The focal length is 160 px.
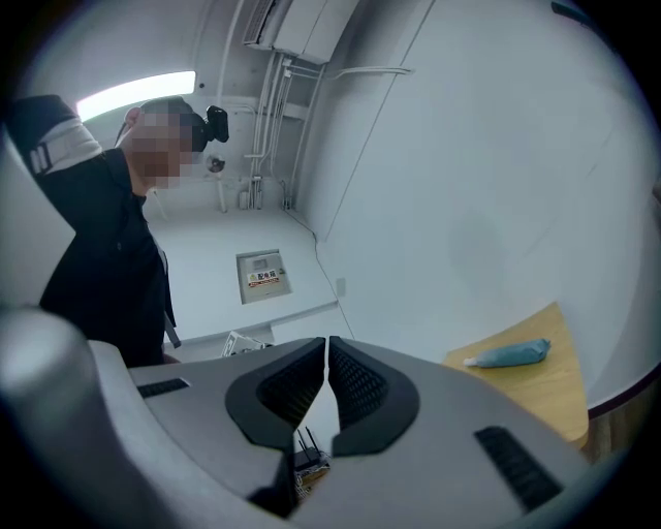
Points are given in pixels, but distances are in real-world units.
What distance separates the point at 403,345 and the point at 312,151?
6.956ft

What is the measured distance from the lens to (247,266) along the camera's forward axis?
1.462 metres

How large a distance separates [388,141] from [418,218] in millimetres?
552

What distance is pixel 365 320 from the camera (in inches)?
52.35

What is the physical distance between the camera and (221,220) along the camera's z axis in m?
1.666

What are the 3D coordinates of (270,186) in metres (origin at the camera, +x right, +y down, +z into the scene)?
(-0.787, -0.964, 1.876)

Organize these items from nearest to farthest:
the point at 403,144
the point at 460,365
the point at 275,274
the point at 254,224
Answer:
the point at 460,365
the point at 403,144
the point at 275,274
the point at 254,224

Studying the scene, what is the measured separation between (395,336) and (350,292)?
22.16 inches

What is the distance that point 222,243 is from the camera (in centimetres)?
147.9

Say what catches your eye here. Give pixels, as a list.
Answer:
- umbrella [508, 355]

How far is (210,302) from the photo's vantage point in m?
1.080

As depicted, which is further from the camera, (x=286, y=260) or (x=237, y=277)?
(x=286, y=260)

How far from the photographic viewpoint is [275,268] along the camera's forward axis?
1548 millimetres

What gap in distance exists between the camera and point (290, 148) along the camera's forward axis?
1.654 m

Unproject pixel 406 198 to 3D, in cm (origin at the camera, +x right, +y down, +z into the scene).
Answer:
(45.3, -36.1, 84.0)

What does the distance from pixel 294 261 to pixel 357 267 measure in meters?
0.679

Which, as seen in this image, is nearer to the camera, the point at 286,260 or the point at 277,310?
the point at 277,310

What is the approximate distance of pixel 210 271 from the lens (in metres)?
1.244
